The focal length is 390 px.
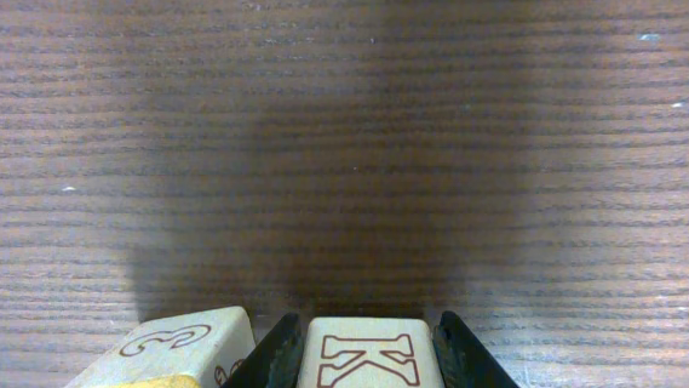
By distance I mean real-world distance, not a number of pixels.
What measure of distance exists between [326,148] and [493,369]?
6.0 cm

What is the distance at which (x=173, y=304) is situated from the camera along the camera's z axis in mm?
105

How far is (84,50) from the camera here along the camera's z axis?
0.319ft

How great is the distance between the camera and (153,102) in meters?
0.098

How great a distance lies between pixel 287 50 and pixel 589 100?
2.86 inches

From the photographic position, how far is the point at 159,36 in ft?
0.313

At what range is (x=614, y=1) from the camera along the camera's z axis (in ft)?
0.288

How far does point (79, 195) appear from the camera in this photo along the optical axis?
10.2 cm

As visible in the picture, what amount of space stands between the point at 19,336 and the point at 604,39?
0.168 m

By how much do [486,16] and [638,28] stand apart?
36mm

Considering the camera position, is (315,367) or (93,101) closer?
(315,367)

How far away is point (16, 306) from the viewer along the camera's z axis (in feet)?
0.354

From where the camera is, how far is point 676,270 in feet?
0.313

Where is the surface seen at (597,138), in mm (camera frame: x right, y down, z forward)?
(61, -13, 92)

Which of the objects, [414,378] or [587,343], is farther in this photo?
[587,343]

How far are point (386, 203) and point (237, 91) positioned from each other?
0.045 meters

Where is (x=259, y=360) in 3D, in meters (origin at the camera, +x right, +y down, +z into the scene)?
(-0.015, 0.030, 0.072)

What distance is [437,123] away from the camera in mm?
94

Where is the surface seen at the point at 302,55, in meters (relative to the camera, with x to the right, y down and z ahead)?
(-0.010, -0.033, 0.094)

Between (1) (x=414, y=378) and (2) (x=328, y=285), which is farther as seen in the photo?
(2) (x=328, y=285)

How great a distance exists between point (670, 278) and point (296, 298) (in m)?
0.096
